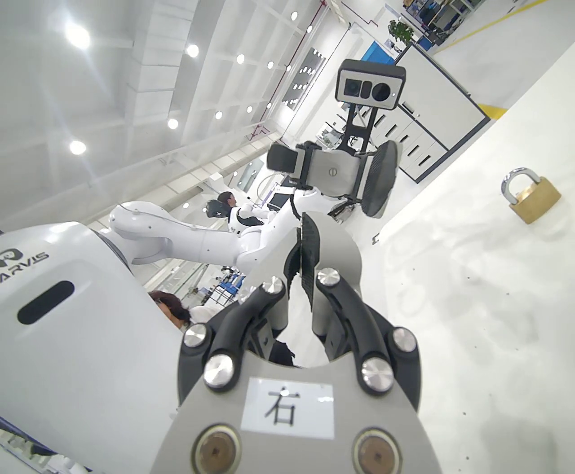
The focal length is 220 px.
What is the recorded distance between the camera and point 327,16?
16.667 feet

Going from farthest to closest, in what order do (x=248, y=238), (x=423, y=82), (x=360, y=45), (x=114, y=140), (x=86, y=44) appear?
1. (x=360, y=45)
2. (x=114, y=140)
3. (x=86, y=44)
4. (x=423, y=82)
5. (x=248, y=238)

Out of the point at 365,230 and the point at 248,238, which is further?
the point at 365,230

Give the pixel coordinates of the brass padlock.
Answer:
(534, 197)

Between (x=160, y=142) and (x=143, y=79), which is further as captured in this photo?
(x=160, y=142)

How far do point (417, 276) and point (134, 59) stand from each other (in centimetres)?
403.0

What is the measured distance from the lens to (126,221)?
17.53 inches

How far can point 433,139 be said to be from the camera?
1912 mm

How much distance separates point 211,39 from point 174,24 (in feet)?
2.47

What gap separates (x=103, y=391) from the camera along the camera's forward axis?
0.827 ft

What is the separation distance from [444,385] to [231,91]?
5632 millimetres

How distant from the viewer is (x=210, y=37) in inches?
131.85

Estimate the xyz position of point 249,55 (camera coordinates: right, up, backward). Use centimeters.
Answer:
(-95.4, 365.1, -441.2)

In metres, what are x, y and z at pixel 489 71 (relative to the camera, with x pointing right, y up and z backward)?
(2.248, 1.795, -2.296)

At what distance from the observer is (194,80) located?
3646 mm

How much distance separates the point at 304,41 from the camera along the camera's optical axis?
17.539 feet

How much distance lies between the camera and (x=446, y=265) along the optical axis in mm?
309

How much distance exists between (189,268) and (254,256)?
4789mm
